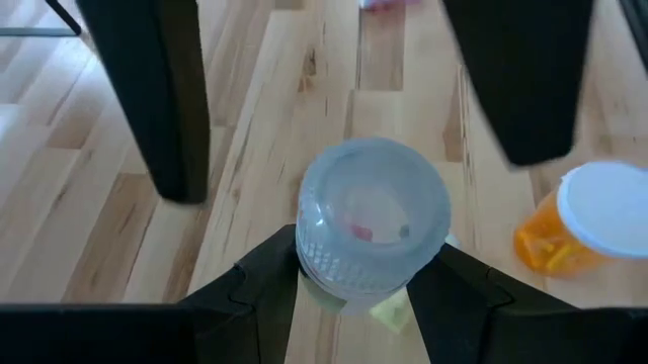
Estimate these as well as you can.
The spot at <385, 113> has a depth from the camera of two hundred fifty-eight millimetres.
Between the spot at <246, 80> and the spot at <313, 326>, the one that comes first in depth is the spot at <313, 326>.
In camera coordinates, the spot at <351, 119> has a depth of two hundred fifty-nine millimetres.
